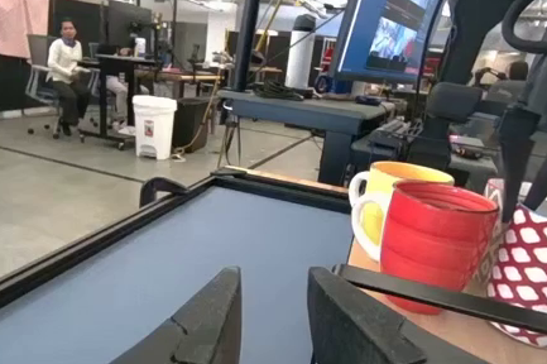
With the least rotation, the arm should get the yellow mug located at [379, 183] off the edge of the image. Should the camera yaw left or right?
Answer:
left
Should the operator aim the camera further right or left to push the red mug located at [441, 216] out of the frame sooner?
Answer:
left
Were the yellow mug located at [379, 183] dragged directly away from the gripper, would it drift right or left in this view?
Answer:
right
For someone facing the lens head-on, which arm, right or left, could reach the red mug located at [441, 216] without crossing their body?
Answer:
left
